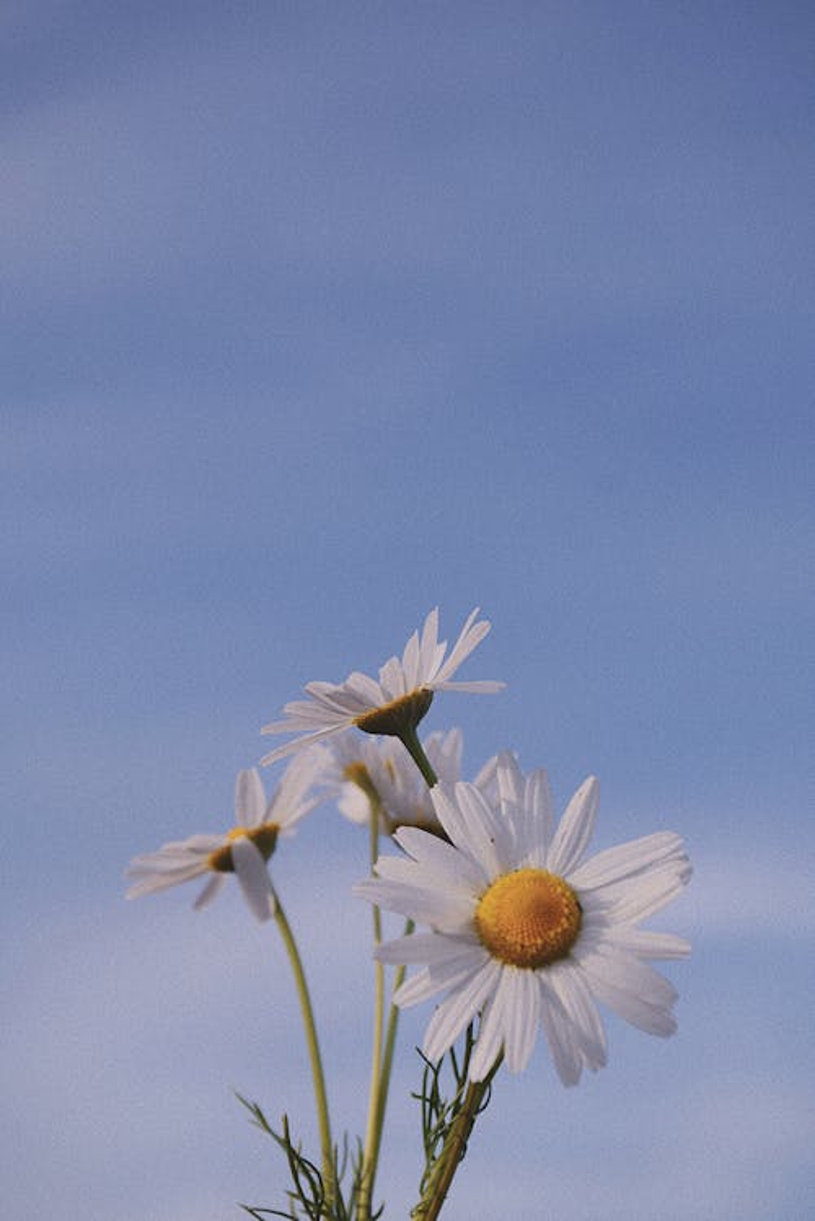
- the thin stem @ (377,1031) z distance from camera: 0.32 m
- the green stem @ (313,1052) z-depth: 0.31 m
